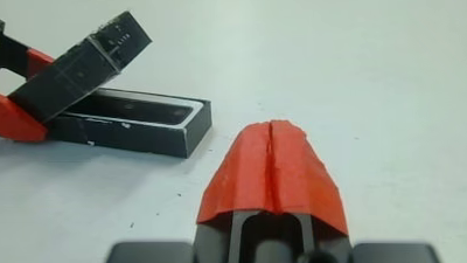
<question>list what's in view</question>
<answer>Two black blocky pieces with red parts, a red-tipped gripper and a white surface.</answer>
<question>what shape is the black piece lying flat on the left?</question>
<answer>long rectangular block</answer>
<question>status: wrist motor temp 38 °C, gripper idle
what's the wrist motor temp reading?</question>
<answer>The wrist motor is at 38 °C.</answer>
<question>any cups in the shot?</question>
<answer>no, none visible</answer>
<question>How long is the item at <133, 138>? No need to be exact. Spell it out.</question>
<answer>Nine centimetres.</answer>
